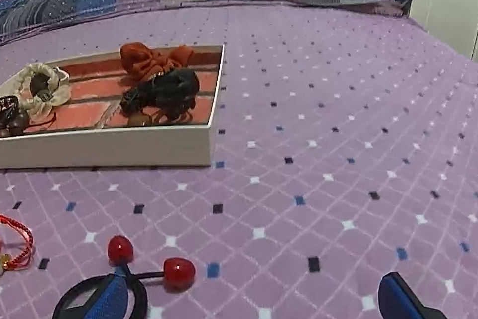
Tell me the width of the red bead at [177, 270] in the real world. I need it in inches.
It's about 0.6 in across.
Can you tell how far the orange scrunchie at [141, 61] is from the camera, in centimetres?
The orange scrunchie at [141, 61] sits about 33.7 cm away.
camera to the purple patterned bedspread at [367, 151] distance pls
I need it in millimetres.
Roughly 250 mm.
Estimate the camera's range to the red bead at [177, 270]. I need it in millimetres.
Maybe 144 mm.
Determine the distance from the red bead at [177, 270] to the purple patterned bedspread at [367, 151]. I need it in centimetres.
Somewhere around 18.8 cm.
